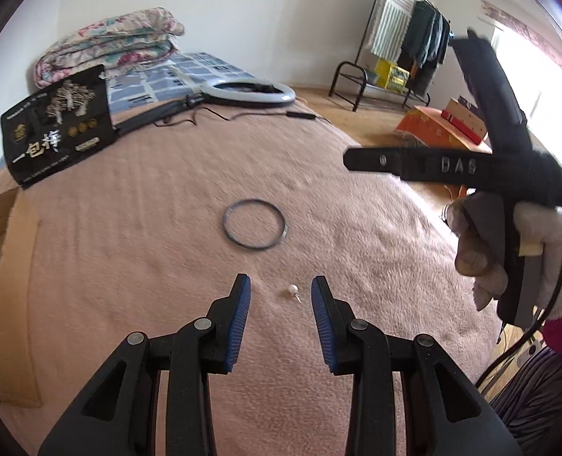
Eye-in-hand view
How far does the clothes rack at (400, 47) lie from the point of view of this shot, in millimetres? About 1371 mm.
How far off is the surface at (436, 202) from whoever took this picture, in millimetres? About 1029 mm.
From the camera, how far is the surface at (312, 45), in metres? About 1.466 m.
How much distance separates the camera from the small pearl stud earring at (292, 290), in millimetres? About 207 mm.
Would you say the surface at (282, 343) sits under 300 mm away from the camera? Yes.
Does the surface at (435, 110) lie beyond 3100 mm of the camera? No.
